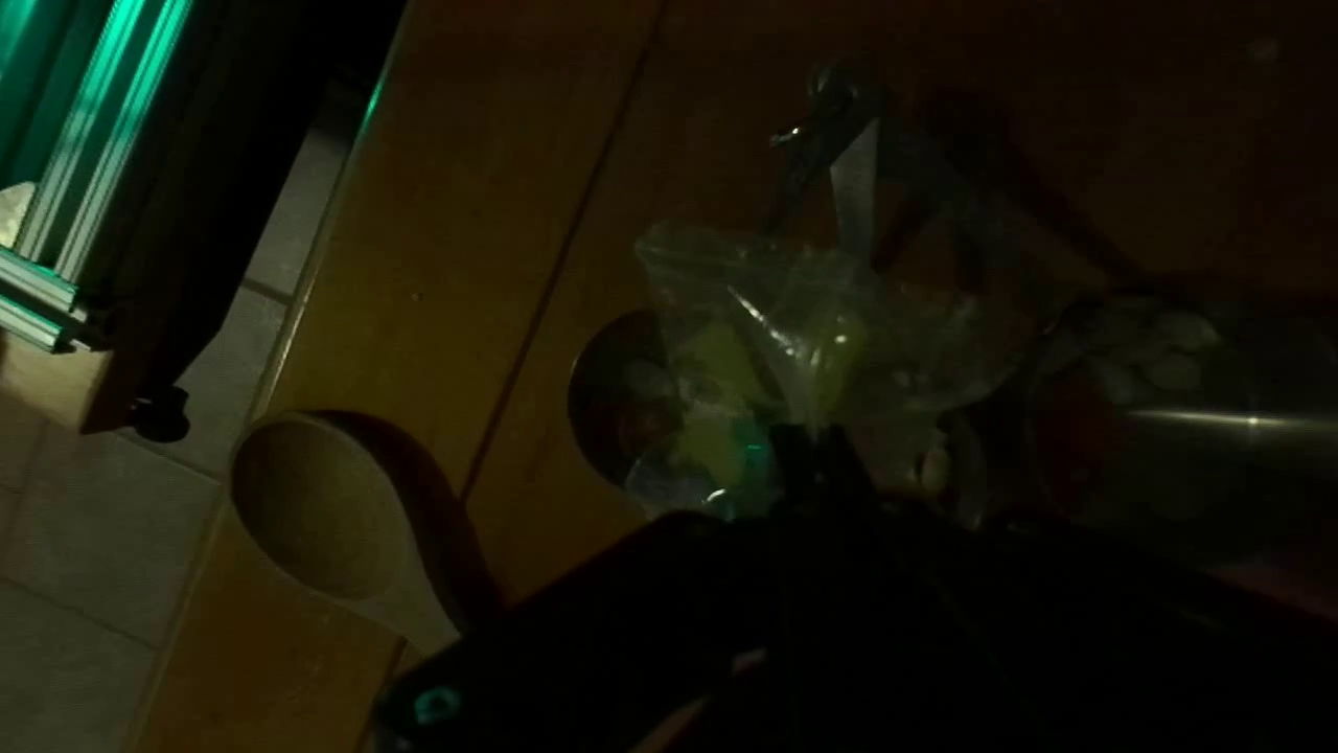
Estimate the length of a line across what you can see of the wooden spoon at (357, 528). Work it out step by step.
Physical span ≈ 4.8 cm
Edges: (302, 584), (396, 490)
Apparent span = √((396 - 302)² + (584 - 490)²) = 133 px
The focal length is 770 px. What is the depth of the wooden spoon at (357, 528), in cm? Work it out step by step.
Depth = focal length · physical span / apparent span = 770 · 4.8 / 133 = 27.8 cm
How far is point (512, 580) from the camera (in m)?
0.281
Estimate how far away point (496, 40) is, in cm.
26.6
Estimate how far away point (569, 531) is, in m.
0.278
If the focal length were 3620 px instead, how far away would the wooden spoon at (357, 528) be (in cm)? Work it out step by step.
Depth = focal length · physical span / apparent span = 3620 · 4.8 / 133 = 130.6 cm
